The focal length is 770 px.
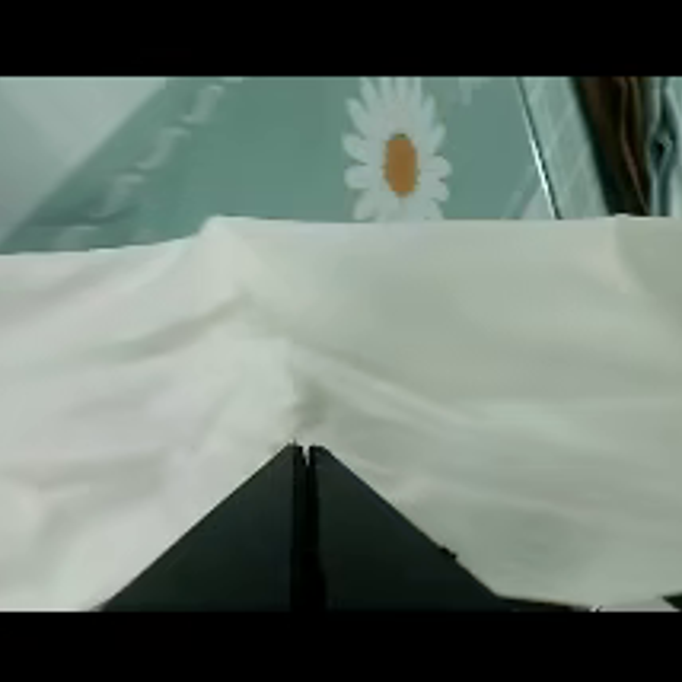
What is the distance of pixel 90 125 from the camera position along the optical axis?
0.30 meters

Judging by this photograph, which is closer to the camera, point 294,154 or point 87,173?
point 87,173

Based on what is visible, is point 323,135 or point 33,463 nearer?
point 33,463

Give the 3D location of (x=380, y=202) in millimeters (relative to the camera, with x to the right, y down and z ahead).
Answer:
(24, -84, 465)

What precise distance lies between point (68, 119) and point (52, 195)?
3.0 centimetres

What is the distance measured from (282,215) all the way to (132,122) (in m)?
0.10

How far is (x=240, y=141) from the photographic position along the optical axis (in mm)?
369

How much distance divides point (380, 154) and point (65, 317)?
227mm

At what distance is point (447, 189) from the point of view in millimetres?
524

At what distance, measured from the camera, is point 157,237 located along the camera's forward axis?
0.34 m

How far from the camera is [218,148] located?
1.174ft

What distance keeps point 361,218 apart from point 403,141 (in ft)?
0.20

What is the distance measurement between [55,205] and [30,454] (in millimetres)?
98

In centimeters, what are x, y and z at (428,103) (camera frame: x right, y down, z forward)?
(5.6, -15.2, 49.3)

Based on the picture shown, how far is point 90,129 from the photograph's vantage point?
30.3 centimetres

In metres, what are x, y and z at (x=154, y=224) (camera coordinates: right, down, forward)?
(-0.082, -0.051, 0.335)

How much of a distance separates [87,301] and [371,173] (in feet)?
0.67

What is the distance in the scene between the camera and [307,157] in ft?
1.34

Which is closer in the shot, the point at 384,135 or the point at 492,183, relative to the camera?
the point at 384,135

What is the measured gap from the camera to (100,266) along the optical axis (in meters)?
0.31

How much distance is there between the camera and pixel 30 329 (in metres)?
0.29

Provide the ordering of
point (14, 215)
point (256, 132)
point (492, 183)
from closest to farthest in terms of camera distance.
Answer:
1. point (14, 215)
2. point (256, 132)
3. point (492, 183)

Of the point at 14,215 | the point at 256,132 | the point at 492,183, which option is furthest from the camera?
the point at 492,183
